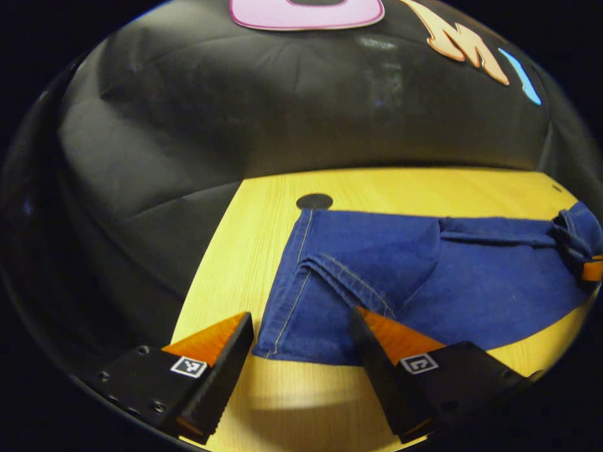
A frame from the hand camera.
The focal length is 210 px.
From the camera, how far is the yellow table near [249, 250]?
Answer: 25.4 centimetres
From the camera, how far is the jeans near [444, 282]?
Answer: 15.4 centimetres
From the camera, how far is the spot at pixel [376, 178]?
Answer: 37.0 centimetres
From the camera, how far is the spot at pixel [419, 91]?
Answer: 26.3 centimetres
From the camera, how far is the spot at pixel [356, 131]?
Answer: 33.6 centimetres
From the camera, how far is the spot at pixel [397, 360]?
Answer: 7.0 centimetres
